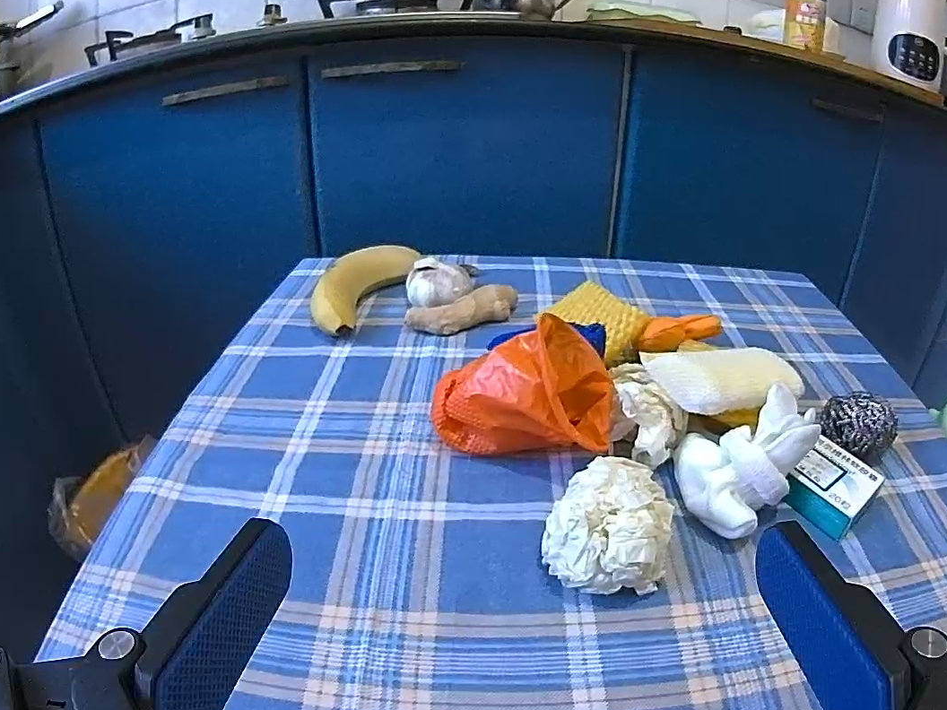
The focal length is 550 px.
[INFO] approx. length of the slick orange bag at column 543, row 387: 9.3 cm
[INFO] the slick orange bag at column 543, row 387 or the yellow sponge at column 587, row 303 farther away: the yellow sponge
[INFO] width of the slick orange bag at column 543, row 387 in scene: 6.3 cm
